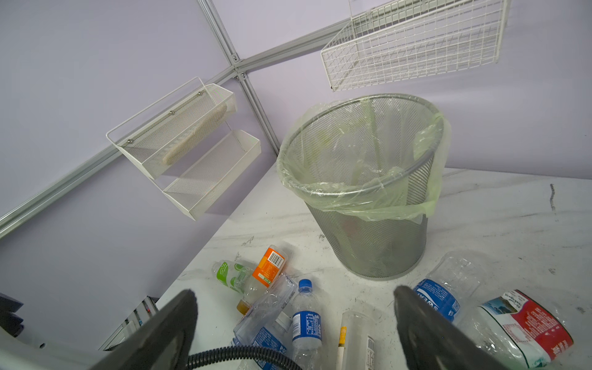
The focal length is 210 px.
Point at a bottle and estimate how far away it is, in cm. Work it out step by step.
Location: (307, 338)
Opposite edges: (292, 324), (321, 324)
Apparent size = 321 - 292 = 29 px
True size ≈ 5.4 cm
Distance from the camera = focal length * true size / apparent size = 210 * 5.4 / 29 = 39.1 cm
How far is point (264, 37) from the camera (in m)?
0.664
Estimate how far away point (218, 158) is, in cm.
77.6
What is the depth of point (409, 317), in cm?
8.2
